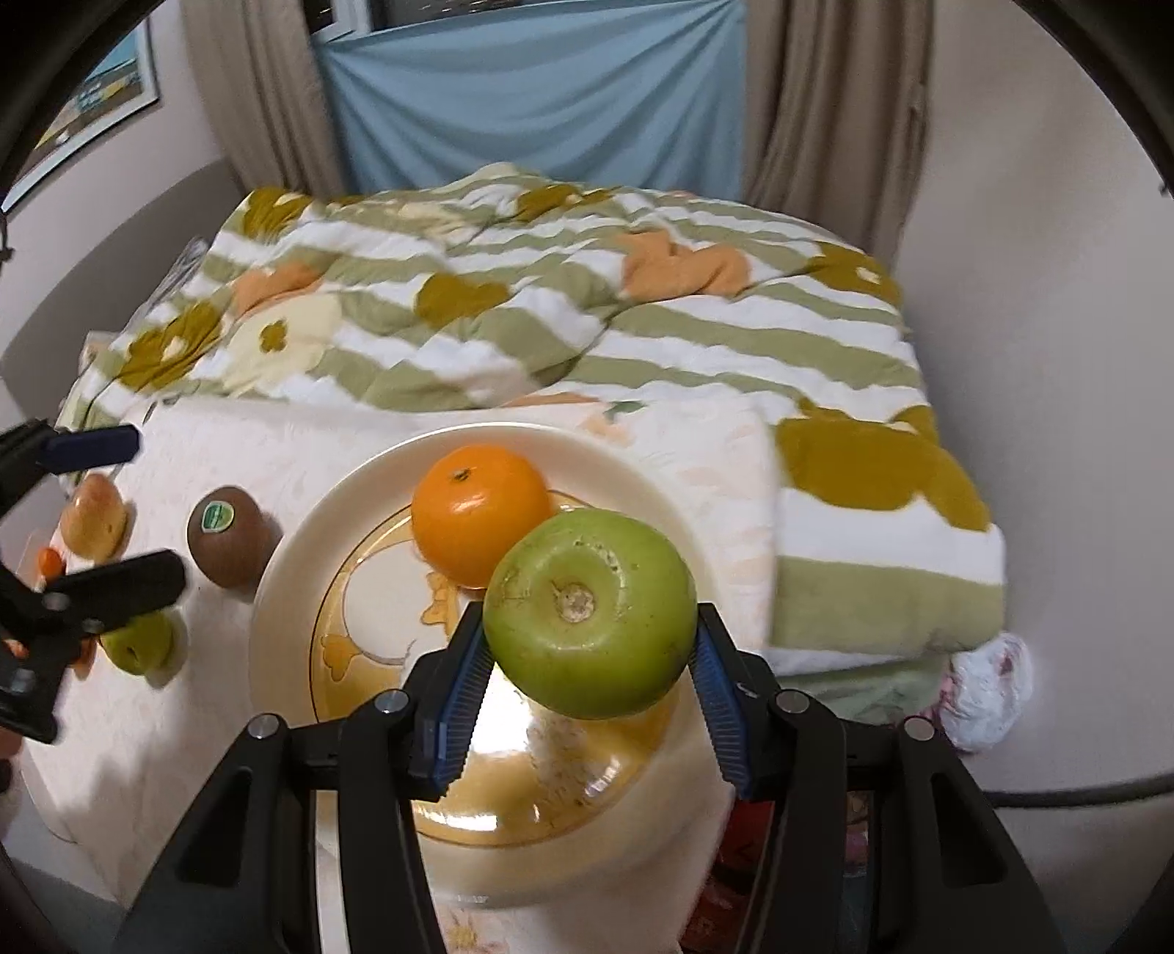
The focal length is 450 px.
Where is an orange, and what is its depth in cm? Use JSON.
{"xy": [481, 514], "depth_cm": 15.6}
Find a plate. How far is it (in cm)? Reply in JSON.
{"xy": [294, 588], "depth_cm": 17.1}
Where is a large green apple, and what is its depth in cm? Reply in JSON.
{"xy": [591, 613], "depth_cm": 9.1}
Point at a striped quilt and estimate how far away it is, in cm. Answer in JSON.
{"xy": [558, 309], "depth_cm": 54.5}
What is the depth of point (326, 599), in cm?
18.3
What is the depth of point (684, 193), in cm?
90.4
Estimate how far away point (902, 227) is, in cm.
74.5
